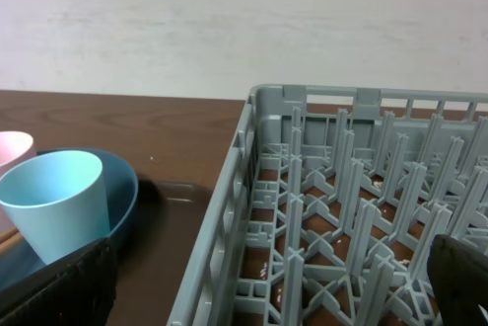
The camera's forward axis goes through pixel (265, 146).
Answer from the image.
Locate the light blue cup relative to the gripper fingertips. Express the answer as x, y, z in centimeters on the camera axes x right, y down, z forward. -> [-19.3, 0.7, 18.9]
